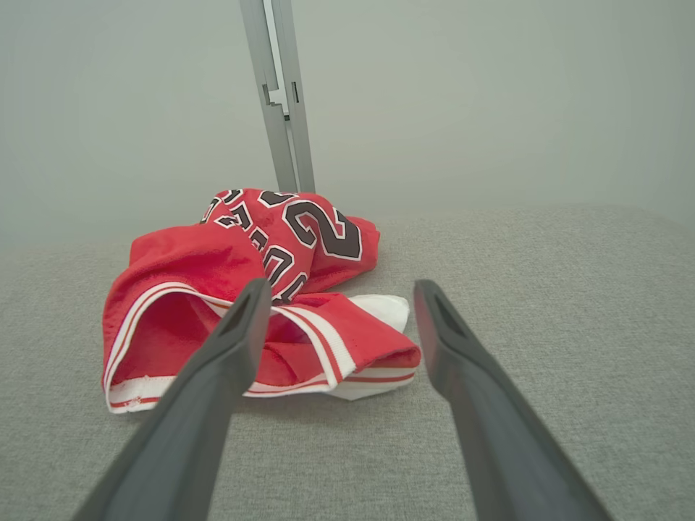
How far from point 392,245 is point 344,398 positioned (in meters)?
0.196

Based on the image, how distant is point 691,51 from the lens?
1.933ft

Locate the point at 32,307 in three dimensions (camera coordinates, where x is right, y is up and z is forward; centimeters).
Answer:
(-31.5, -4.8, 33.4)

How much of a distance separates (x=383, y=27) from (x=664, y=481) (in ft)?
2.117

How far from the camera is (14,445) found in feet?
0.703

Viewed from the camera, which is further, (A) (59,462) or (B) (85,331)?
(B) (85,331)

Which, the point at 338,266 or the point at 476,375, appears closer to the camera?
the point at 476,375

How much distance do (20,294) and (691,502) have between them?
0.561 meters

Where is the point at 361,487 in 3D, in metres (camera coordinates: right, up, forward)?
(0.007, -0.120, 0.188)

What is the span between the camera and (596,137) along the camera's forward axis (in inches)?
26.44

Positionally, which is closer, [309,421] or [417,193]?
[309,421]

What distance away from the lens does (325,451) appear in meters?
0.203

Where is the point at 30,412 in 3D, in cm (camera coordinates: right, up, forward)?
(-22.4, -10.8, 23.4)

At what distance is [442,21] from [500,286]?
48.6 cm

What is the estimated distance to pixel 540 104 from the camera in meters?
0.643

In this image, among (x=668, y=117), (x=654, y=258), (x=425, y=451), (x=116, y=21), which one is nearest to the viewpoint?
(x=425, y=451)

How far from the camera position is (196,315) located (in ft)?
0.728

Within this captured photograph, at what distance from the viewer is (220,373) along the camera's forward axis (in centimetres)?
7.5

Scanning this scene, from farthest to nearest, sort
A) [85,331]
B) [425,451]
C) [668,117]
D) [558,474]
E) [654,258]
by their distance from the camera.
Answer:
[668,117], [654,258], [85,331], [425,451], [558,474]

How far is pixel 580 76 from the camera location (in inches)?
24.28

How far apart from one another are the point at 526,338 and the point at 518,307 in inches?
1.36

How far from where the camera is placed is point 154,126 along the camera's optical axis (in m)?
0.675

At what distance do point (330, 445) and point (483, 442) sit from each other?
0.162 meters
